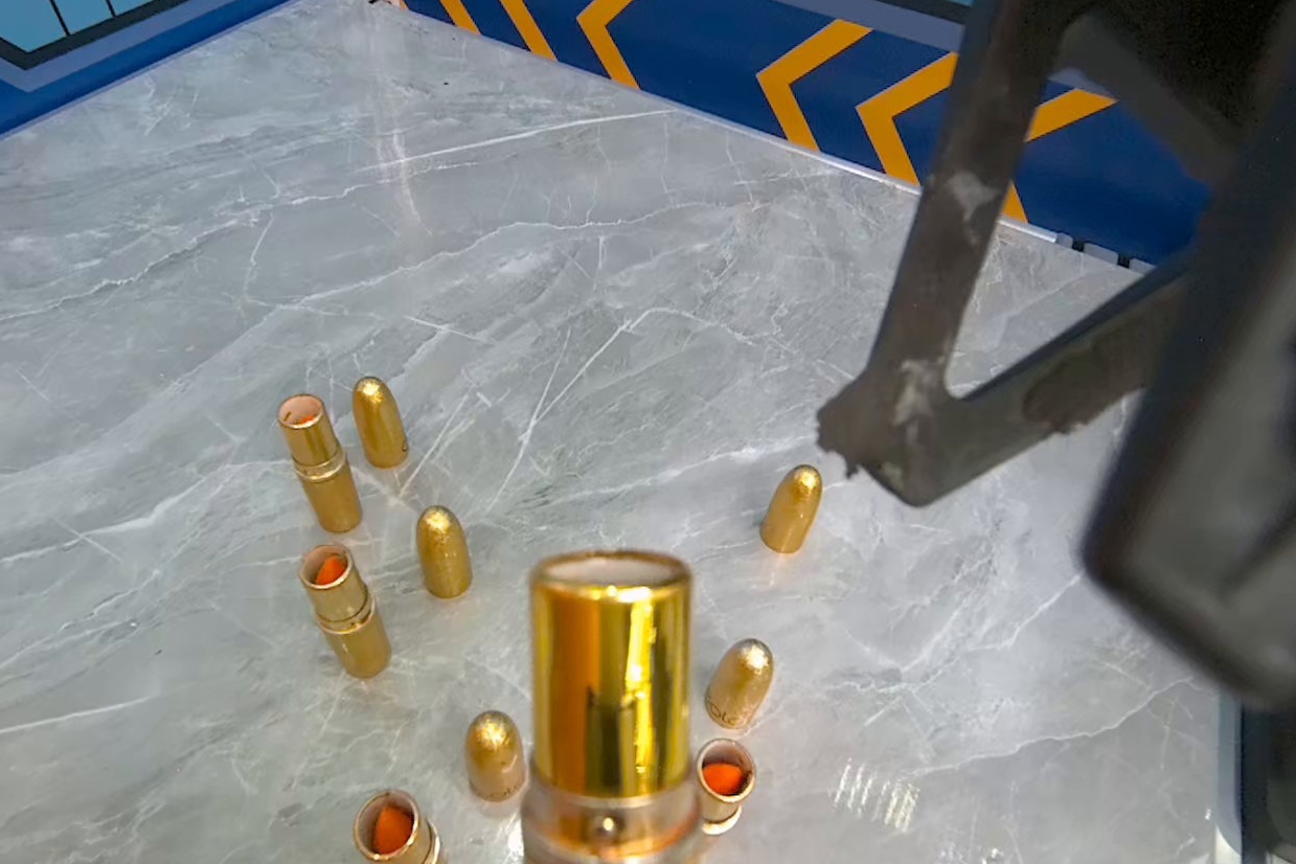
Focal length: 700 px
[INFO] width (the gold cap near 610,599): 0.6 inches
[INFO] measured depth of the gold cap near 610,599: 2.6 inches
